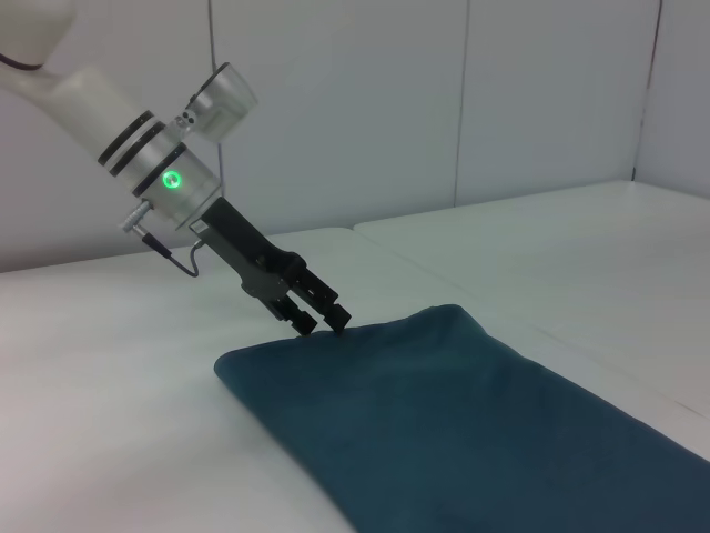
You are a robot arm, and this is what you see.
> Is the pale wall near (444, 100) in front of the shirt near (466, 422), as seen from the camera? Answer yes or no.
no
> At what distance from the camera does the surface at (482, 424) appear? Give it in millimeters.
499 mm from the camera.
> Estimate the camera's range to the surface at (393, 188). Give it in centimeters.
Somewhere near 105.2 cm.
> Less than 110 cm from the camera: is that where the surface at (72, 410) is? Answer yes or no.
yes
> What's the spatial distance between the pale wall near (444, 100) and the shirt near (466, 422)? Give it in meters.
My estimate is 0.656 m.
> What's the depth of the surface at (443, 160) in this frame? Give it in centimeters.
Depth: 107.7 cm.
